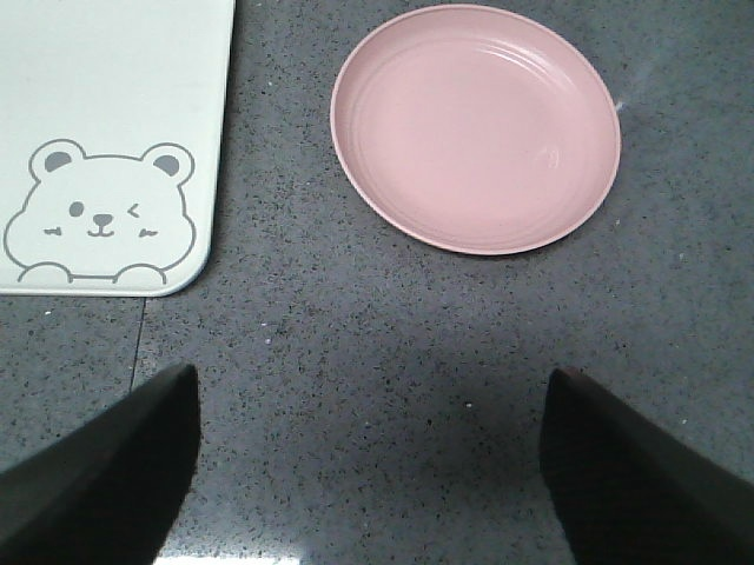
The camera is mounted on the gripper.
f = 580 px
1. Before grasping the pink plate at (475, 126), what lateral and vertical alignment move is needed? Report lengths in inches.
right: 3.0, up: 0.5
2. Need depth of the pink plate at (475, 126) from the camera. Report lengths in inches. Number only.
16.8
